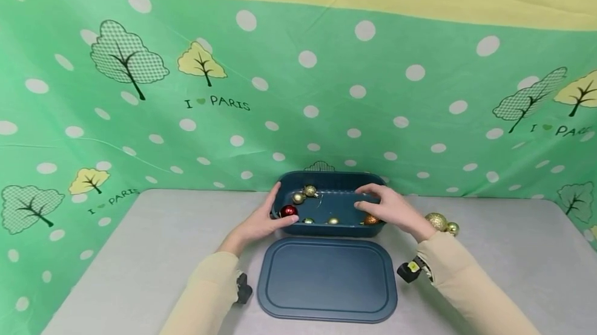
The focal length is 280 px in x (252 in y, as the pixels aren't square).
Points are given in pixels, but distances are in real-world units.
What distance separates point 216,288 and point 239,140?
30.6cm

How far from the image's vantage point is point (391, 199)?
1.512 feet

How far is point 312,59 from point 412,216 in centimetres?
30.7

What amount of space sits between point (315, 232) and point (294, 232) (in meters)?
0.044

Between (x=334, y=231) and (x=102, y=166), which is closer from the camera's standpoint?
(x=334, y=231)

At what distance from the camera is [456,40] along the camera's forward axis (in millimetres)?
351

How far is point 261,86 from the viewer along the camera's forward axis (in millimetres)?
463

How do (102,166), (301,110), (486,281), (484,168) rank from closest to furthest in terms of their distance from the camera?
(486,281)
(301,110)
(484,168)
(102,166)

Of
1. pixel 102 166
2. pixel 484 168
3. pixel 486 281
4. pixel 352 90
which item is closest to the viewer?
pixel 486 281

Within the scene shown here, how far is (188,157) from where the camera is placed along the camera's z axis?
60.6 cm

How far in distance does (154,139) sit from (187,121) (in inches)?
3.88

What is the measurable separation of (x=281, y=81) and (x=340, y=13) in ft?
0.459

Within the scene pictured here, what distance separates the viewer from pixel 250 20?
382 mm

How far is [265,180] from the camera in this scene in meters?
0.670

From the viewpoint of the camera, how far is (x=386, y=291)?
479mm

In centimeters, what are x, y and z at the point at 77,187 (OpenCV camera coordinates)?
(-45.6, 4.6, 61.6)

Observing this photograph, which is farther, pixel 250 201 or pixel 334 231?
pixel 250 201

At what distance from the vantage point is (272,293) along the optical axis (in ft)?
1.611

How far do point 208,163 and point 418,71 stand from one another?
444 mm

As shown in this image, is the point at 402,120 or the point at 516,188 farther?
the point at 516,188

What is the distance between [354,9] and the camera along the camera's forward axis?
0.355 m

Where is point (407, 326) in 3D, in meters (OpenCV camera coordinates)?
(0.177, 0.288, 0.440)

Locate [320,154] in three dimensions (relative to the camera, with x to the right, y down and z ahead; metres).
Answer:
(0.046, -0.031, 0.602)
